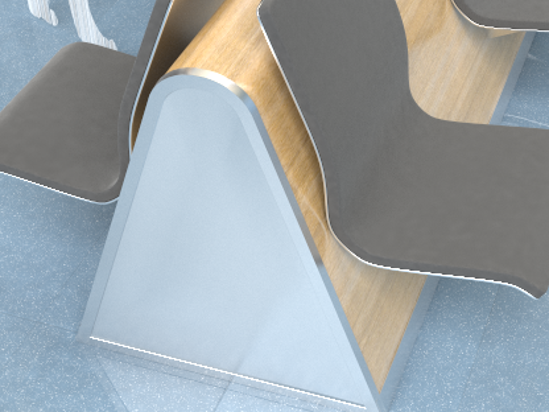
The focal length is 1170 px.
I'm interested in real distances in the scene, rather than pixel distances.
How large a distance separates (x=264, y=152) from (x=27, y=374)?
0.86m

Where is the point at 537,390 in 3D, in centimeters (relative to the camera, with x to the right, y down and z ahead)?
(57, 40, 252)

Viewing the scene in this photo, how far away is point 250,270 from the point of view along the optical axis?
2.34 metres

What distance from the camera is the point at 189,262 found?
93.9 inches

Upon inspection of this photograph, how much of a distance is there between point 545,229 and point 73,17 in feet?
5.97

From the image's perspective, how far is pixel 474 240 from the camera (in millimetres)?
2293

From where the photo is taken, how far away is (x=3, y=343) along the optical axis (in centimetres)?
268

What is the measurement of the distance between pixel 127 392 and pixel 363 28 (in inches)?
36.7

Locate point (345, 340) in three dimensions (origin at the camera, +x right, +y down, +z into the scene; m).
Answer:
(0.14, 0.27, 2.35)

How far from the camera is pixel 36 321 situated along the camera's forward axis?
273cm

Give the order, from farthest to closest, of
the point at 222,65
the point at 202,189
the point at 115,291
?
the point at 115,291, the point at 202,189, the point at 222,65

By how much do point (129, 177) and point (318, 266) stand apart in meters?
0.40

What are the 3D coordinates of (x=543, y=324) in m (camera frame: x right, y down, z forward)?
(0.62, 0.27, 2.67)

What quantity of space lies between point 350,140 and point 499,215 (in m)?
0.35

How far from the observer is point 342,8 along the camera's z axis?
2.28m

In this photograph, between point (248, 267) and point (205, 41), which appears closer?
point (205, 41)

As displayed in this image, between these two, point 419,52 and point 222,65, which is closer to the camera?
point 222,65

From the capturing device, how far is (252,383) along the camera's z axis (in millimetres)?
2540

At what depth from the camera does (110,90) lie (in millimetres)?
2754

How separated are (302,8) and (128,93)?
1.26 feet

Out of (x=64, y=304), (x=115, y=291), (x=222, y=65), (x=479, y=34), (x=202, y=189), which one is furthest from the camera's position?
(x=479, y=34)

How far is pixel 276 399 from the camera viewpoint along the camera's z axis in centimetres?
252

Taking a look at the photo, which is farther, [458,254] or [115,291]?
[115,291]
